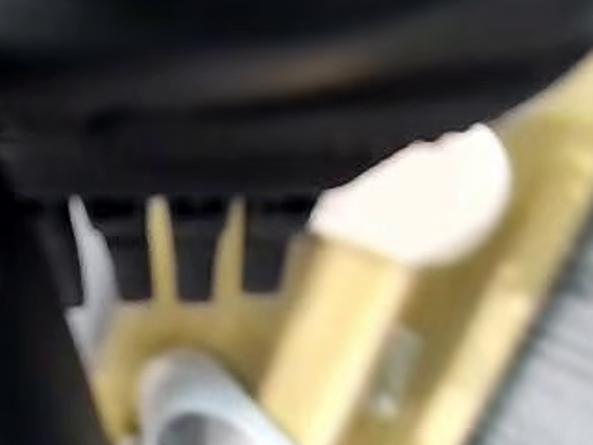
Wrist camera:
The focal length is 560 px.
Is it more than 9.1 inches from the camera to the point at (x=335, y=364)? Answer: yes
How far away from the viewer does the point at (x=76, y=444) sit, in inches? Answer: Roughly 2.5 inches.
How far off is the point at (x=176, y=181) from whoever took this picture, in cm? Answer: Around 6.7 centimetres.
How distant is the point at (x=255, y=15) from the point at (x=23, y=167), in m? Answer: Somewhere around 0.031 metres.
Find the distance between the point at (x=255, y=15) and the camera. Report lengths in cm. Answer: Looks like 4.8 centimetres.
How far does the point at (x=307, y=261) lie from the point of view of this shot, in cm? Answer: It's roughly 45.8 centimetres from the lens.
